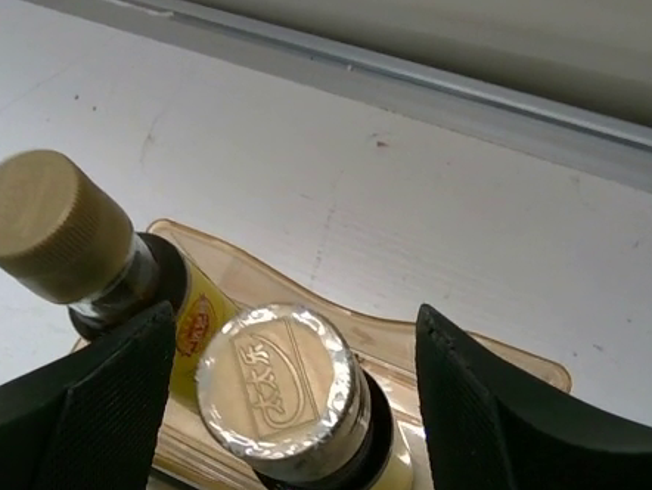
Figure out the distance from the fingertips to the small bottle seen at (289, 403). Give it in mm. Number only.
53
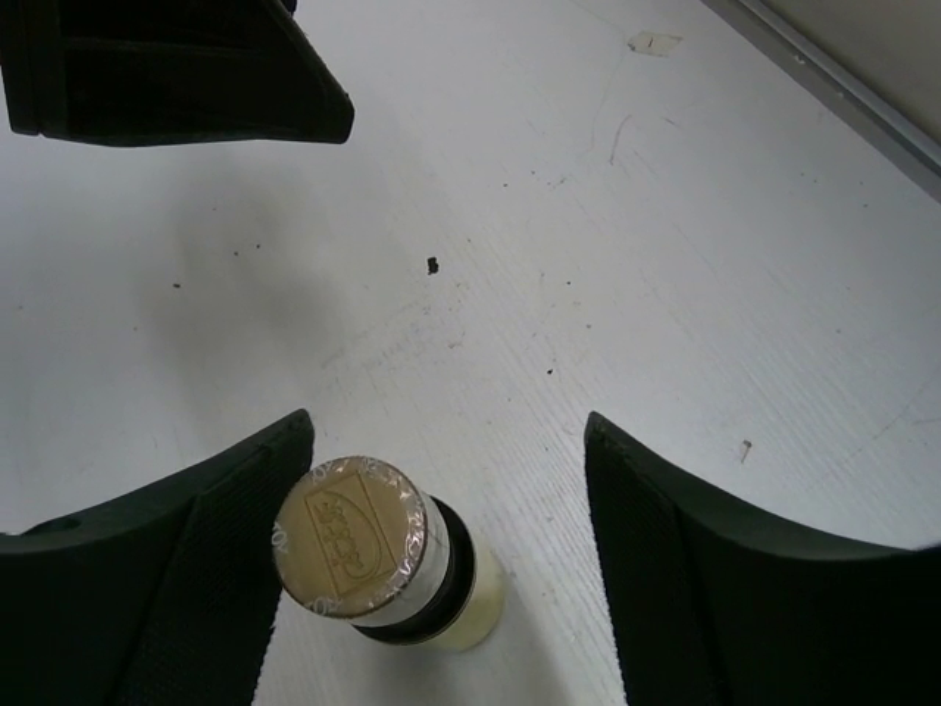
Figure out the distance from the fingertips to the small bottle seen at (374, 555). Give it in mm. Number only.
55
